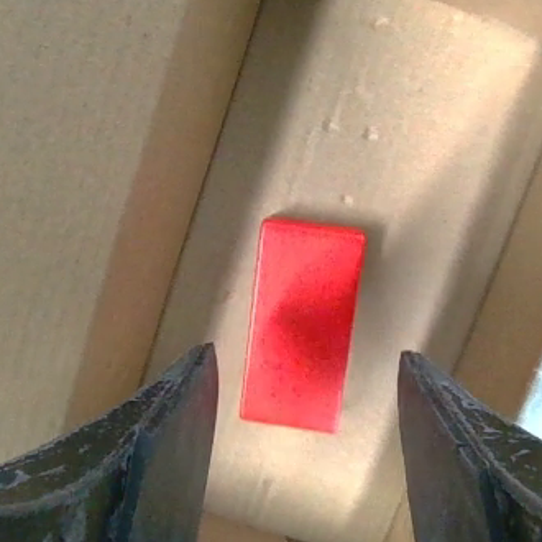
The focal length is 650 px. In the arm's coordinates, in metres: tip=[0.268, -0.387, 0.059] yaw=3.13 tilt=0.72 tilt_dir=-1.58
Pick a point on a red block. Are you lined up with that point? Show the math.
Red block: at (304, 321)
Spot straight below the gripper: (320, 337)
Gap right in the picture: about -0.004 m
Gap up in the picture: about 0.005 m
Picture right, in the arm's axes = (cos(yaw), sin(yaw)) = (cos(3.13), sin(3.13)) = (-1.000, 0.012)
Picture up, in the arm's axes = (-sin(yaw), cos(yaw)) = (-0.012, -1.000)
Move = gap right * picture right + gap up * picture up = -0.004 * (-1.000, 0.012) + 0.005 * (-0.012, -1.000) = (0.004, -0.005) m
New position = tip + move = (0.268, -0.387) + (0.004, -0.005) = (0.272, -0.392) m
Length of the move = sqrt(0.004^2 + (-0.005)^2) = 0.006 m
Lined up (within 0.02 m)? 0.006 < 0.02, so yes
